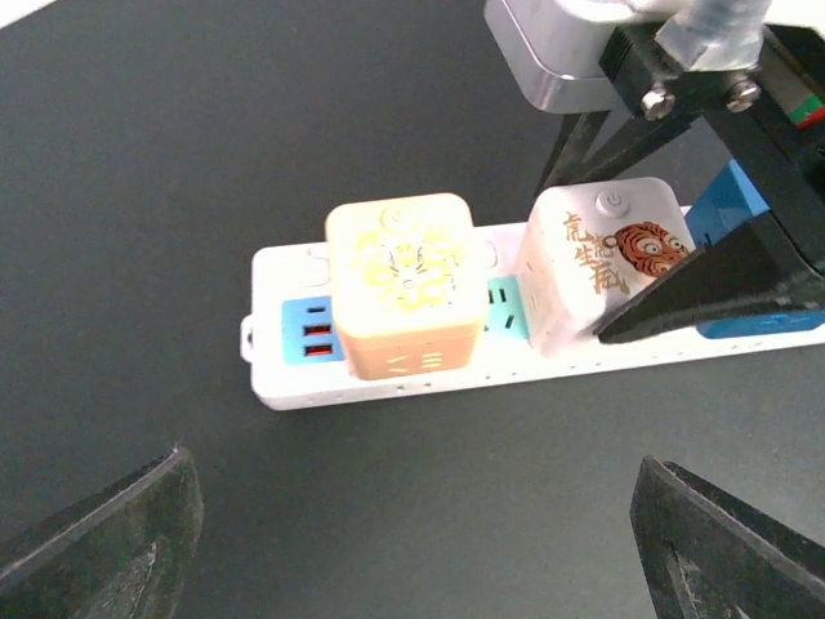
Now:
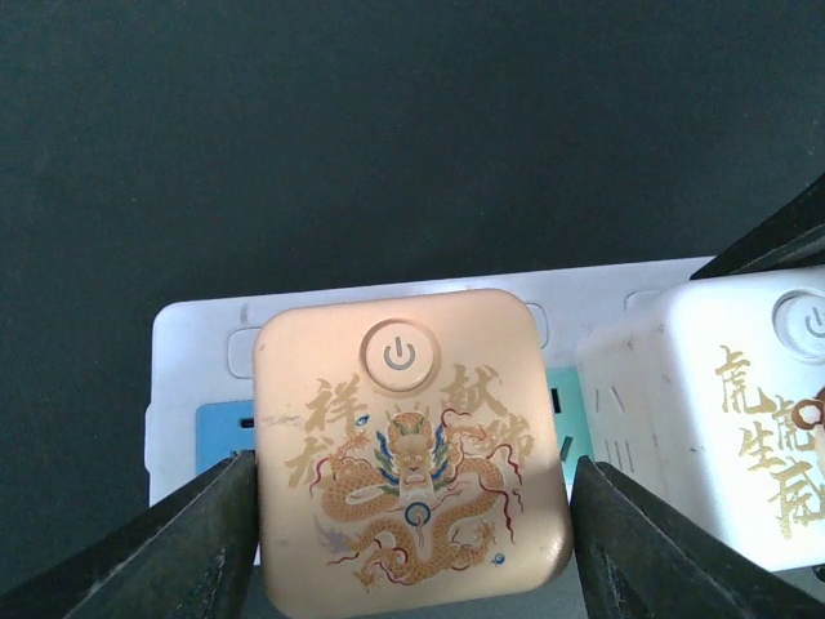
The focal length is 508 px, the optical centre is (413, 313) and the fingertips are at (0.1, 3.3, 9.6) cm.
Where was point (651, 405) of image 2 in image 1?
[538, 252]
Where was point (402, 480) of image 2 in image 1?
[400, 270]
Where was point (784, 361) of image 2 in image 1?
[599, 219]
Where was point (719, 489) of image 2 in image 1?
[563, 276]
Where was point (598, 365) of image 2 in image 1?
[521, 257]
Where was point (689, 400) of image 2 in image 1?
[550, 237]
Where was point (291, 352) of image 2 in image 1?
[345, 219]
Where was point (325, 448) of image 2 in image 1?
[364, 257]
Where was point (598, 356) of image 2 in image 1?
[520, 249]
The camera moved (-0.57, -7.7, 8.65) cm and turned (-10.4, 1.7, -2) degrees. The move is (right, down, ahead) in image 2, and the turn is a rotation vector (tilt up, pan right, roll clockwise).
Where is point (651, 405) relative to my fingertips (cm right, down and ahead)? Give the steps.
In image 1: (538, 252)
Lens distortion: small
Corrected for the turn = (538, 252) rotated by (10.4, -1.7, 2) degrees = (530, 160)
Shift in y = 160 - 405 = -245 px
Pixels from centre = 160 - 313 = -153 px
Depth = (focal length · move down - pixels from centre · move ahead) / shift = (508 · (-7.7) - (-153) · 8.65) / (-245) = (-3911.6 - (-1323.45)) / (-245) = -2588.15 / (-245) = 10.6 cm
Right of the camera = (x - centre x) · depth / focal length = (651 - 413) · 10.6 / 508 = 5.0 cm
Down from the camera = (y - centre y) · depth / focal length = (405 - 313) · 10.6 / 508 = 1.9 cm
Offset = (right, down, depth) - fingertips = (5.0, 1.9, 10.6) - (0.1, 3.3, 9.6) = (4.9, -1.4, 1.0) cm
Would closing now pinch that exact spot? no
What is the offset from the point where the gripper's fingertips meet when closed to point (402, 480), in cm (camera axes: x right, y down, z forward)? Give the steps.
In image 1: (400, 270)
Lens distortion: small
Corrected for the turn = (400, 270) rotated by (10.4, -1.7, 2) degrees = (387, 174)
Shift in y = 174 - 480 = -306 px
Pixels from centre = 174 - 313 = -139 px
Depth = (focal length · move down - pixels from centre · move ahead) / shift = (508 · (-7.7) - (-139) · 8.65) / (-306) = (-3911.6 - (-1202.35)) / (-306) = -2709.25 / (-306) = 8.9 cm
Right of the camera = (x - centre x) · depth / focal length = (402 - 413) · 8.9 / 508 = -0.2 cm
Down from the camera = (y - centre y) · depth / focal length = (480 - 313) · 8.9 / 508 = 2.9 cm
Offset = (right, down, depth) - fingertips = (-0.2, 2.9, 8.9) - (0.1, 3.3, 9.6) = (-0.3, -0.4, -0.7) cm
Would closing now pinch that exact spot? yes
